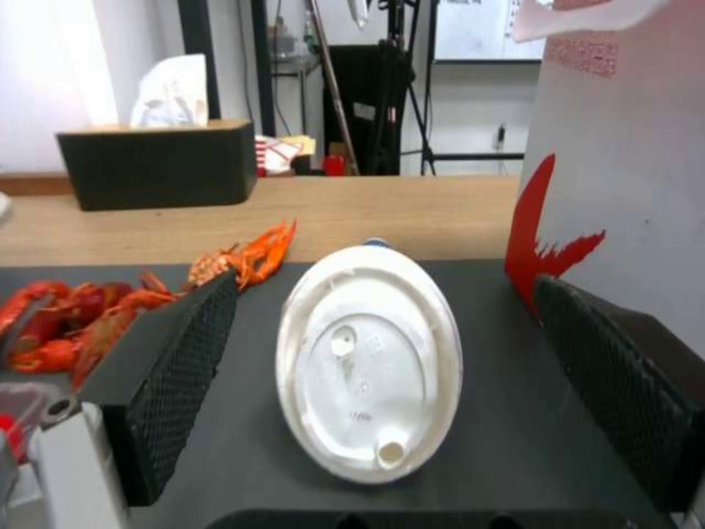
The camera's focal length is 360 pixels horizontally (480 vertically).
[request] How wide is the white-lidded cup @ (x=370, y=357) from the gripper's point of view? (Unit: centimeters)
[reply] Roughly 8.6 cm.
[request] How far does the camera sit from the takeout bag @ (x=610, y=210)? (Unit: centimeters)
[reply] Roughly 17.9 cm.
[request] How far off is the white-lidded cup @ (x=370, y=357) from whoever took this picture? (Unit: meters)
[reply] Approximately 0.161 m.
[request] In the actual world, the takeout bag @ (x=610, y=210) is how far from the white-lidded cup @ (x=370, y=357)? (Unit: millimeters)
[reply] Roughly 134 mm in a straight line.
